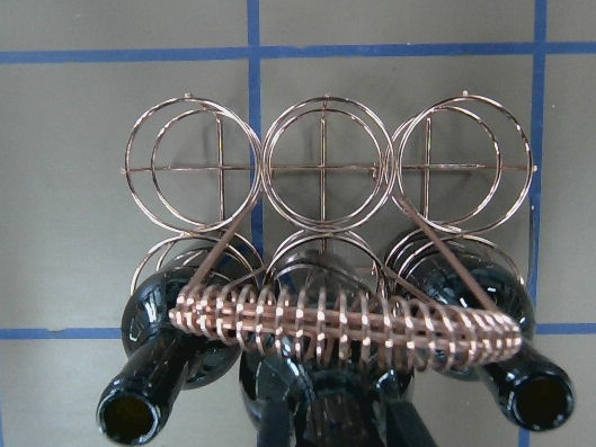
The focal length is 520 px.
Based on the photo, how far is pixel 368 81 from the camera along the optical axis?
1.427ft

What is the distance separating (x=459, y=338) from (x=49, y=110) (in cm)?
42.0

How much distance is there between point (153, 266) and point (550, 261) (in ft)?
1.128

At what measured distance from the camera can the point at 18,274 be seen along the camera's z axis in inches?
18.02

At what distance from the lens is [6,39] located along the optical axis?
43.9cm

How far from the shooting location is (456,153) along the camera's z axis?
439 mm

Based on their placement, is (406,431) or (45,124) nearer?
(406,431)

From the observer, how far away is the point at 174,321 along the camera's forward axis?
137mm

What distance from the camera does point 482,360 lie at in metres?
0.130

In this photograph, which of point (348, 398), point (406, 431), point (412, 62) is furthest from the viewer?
point (412, 62)

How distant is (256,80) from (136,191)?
13.9 centimetres

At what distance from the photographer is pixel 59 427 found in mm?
471

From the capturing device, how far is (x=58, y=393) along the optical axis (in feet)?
1.534

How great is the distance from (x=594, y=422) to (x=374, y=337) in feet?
1.447

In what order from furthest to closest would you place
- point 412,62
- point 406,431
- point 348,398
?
point 412,62, point 348,398, point 406,431

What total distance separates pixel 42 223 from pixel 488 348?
1.387 feet

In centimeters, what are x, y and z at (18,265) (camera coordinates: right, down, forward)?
(-24.5, 3.7, 45.7)

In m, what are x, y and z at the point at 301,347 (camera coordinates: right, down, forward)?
(0.001, 0.031, 0.130)

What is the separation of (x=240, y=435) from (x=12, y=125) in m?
0.335

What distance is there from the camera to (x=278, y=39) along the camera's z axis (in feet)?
1.423

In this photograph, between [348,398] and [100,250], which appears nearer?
[348,398]

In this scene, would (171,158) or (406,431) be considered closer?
(406,431)

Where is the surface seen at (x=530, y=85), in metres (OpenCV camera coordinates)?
(0.193, -0.115, 0.433)
